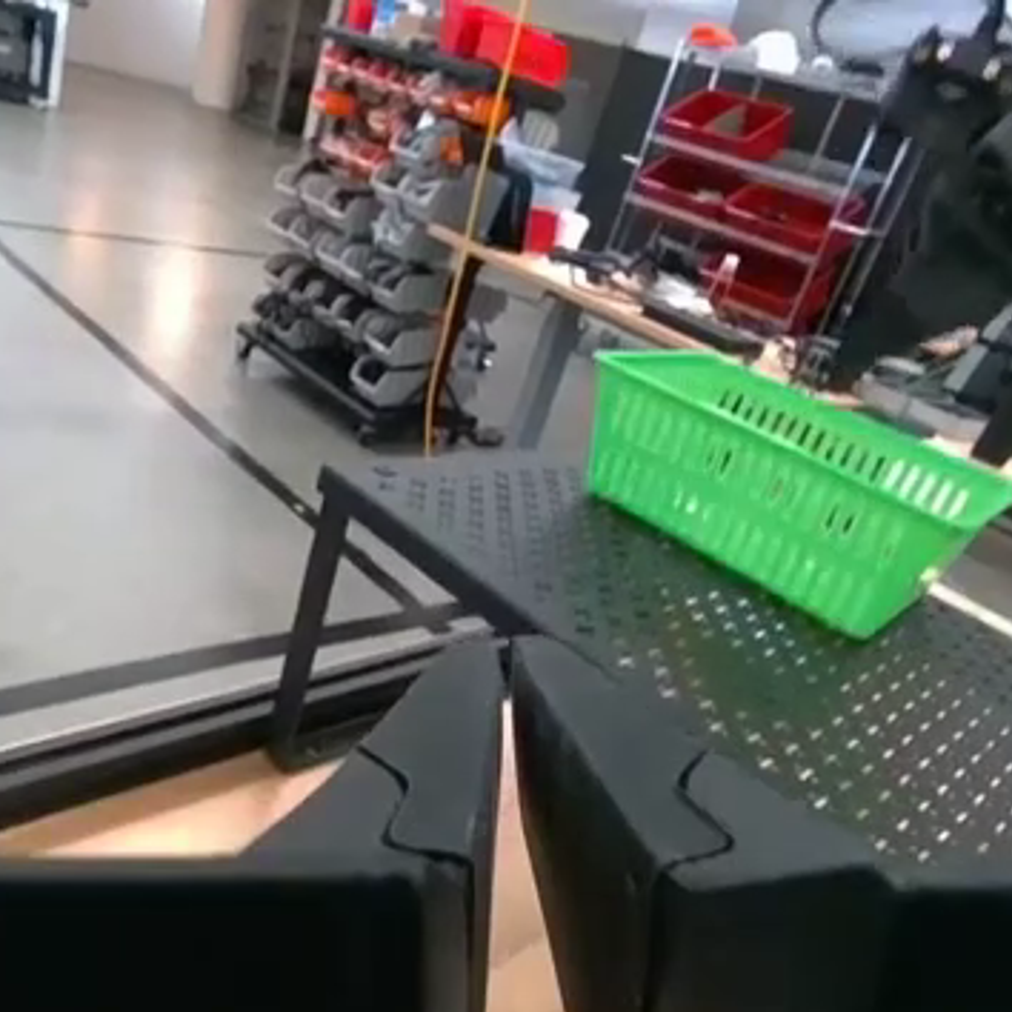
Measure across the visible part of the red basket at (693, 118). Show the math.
True span: about 66.5 cm
Edges: (666, 108), (788, 136)
Apparent span = sqrt((788 - 666)^2 + (136 - 108)^2) = 125 px
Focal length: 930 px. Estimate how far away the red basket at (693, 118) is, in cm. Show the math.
Distance = focal length * true span / apparent span = 930 * 66.5 / 125 = 494.8 cm
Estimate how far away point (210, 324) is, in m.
3.89
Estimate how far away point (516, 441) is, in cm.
306.3
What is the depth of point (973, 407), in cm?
220.5
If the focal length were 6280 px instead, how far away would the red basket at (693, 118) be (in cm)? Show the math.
Distance = focal length * true span / apparent span = 6280 * 66.5 / 125 = 3341.0 cm
